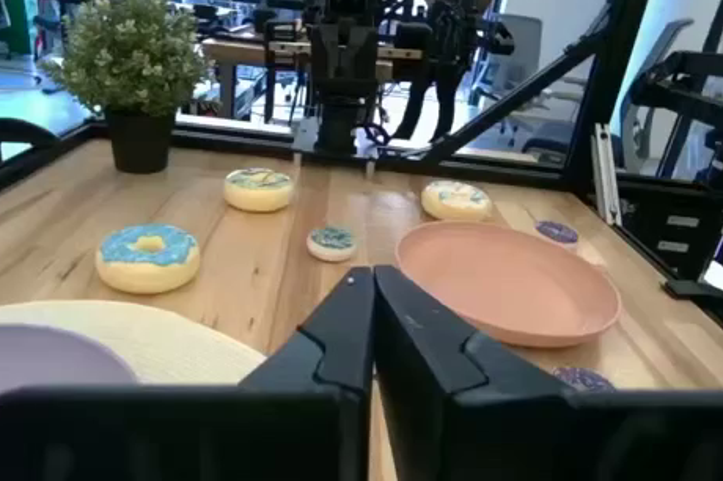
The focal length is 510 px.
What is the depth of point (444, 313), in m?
0.08
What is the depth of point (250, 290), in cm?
42.3
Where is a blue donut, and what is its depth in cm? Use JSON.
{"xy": [121, 252], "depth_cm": 39.9}
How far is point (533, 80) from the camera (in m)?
0.70
